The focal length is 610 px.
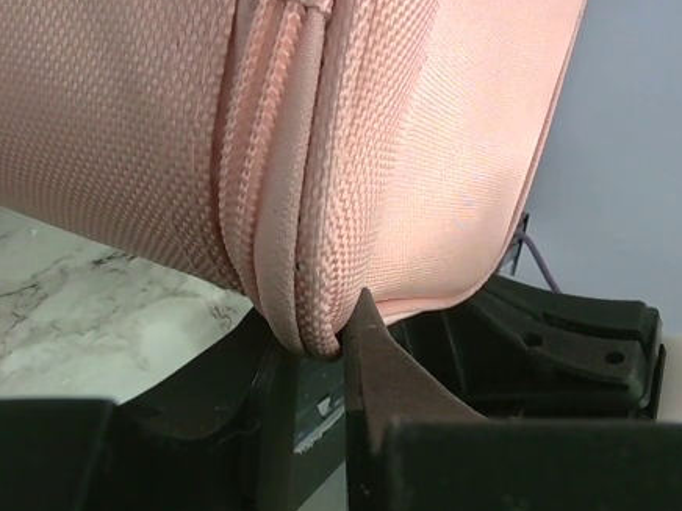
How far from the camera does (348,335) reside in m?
0.108

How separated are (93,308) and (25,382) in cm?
3.0

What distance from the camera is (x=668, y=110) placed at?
72.0 cm

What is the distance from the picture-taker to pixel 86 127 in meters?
0.088

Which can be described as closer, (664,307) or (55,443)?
(55,443)

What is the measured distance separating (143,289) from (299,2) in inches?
6.71

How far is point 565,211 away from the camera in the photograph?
80.8cm

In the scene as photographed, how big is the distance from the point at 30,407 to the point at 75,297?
177 mm

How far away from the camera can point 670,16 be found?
69.6 centimetres

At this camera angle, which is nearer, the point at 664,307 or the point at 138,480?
the point at 138,480

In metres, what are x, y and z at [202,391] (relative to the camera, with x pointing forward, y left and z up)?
(0.082, 0.018, -0.018)

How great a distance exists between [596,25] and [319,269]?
775mm

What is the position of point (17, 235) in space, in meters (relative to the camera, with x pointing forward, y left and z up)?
(0.172, 0.091, 0.006)

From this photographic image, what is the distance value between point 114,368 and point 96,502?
20.1 cm

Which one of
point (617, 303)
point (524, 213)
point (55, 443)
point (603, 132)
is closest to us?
point (55, 443)

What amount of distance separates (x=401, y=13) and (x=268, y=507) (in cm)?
7.3

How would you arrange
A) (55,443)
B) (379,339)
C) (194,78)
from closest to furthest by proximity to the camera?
(55,443) → (194,78) → (379,339)

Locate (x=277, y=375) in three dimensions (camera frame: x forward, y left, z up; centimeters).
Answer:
(9.9, 1.0, -1.9)

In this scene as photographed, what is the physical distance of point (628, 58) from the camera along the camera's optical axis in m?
0.726

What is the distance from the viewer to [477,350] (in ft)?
0.905

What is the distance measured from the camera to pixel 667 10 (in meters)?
0.695

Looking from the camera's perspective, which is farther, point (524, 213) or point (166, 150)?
point (524, 213)

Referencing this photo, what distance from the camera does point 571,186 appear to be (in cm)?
79.5
